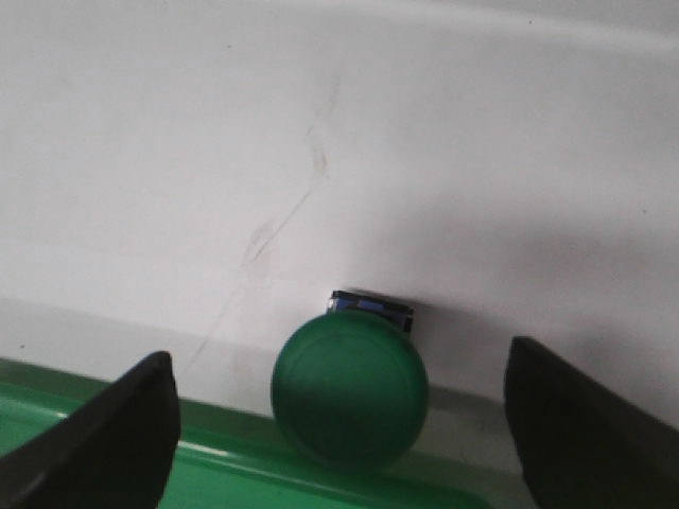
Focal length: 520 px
Q: Please say whether the green button appears left or right of the green tray at x=234, y=461 in the photo.
A. left
B. right
A: B
Q: Is the green button too wide to fit in the gripper, which opens to 20 millimeters?
A. Yes
B. No
A: A
